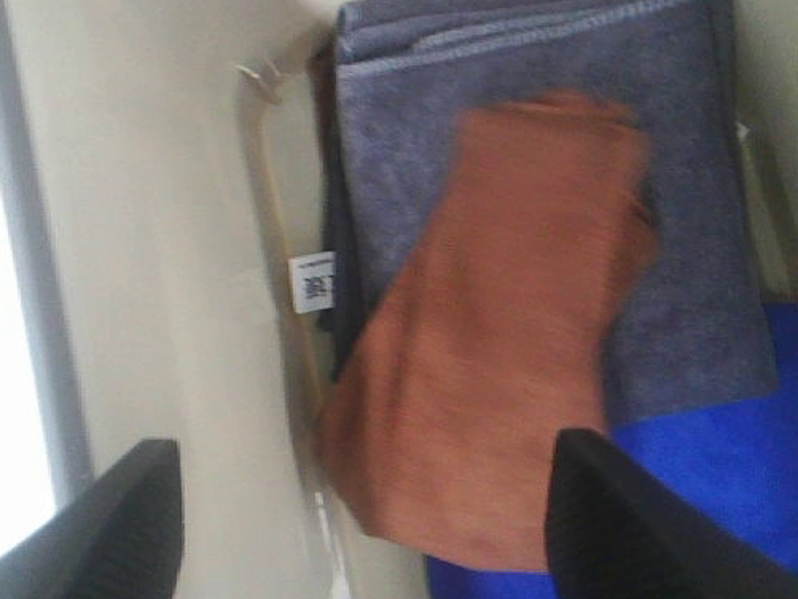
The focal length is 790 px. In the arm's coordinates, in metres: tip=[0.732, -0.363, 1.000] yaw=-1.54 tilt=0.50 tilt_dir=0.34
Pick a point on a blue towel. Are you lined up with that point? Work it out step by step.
Blue towel: at (754, 473)
Going straight down, the gripper lands at: (430, 418)
Gap right in the image: about 0.117 m
Gap up in the image: about -0.019 m
Image right, in the arm's axes = (cos(yaw), sin(yaw)) = (cos(-1.54), sin(-1.54)) = (0.031, -1.000)
Image up, in the arm's axes = (-sin(yaw), cos(yaw)) = (1.000, 0.031)
Move = gap right * image right + gap up * image up = 0.117 * (0.031, -1.000) + (-0.019) * (1.000, 0.031) = (-0.015, -0.118) m
Target = tip + move = (0.732, -0.363) + (-0.015, -0.118) = (0.717, -0.481) m
Length of the move = sqrt((-0.015)^2 + (-0.118)^2) = 0.119 m
Lined up (within 0.02 m)? 0.119 >= 0.02, so no
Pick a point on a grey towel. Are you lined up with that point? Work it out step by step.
Grey towel: at (535, 74)
Going straight down, the gripper lands at: (430, 418)
Gap right in the image: about 0.044 m
Gap up in the image: about 0.141 m
Image right, in the arm's axes = (cos(yaw), sin(yaw)) = (cos(-1.54), sin(-1.54)) = (0.031, -1.000)
Image up, in the arm's axes = (-sin(yaw), cos(yaw)) = (1.000, 0.031)
Move = gap right * image right + gap up * image up = 0.044 * (0.031, -1.000) + 0.141 * (1.000, 0.031) = (0.142, -0.040) m
Target = tip + move = (0.732, -0.363) + (0.142, -0.040) = (0.874, -0.403) m
Length of the move = sqrt(0.142^2 + (-0.040)^2) = 0.148 m
Lined up (within 0.02 m)? 0.148 >= 0.02, so no
